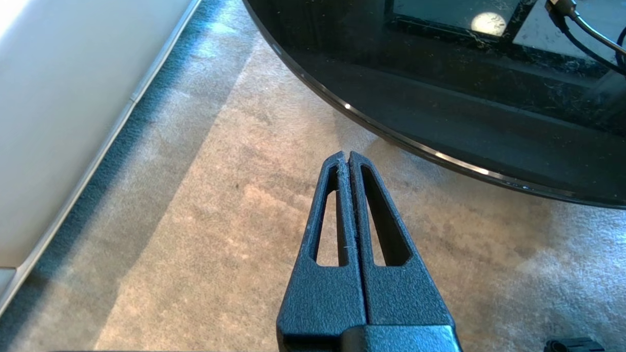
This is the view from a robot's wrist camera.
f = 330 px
I need to know: is pixel (55, 116) nearer the camera than pixel (609, 59) is? Answer: no
I need to know: is pixel (253, 258) nearer the camera than pixel (524, 152) is? Answer: no
I need to know: is pixel (177, 32) nearer the camera than pixel (339, 42) is? Answer: no
How far does pixel (236, 67) lie from the point of view of this shot? Answer: It's about 89.6 centimeters away.
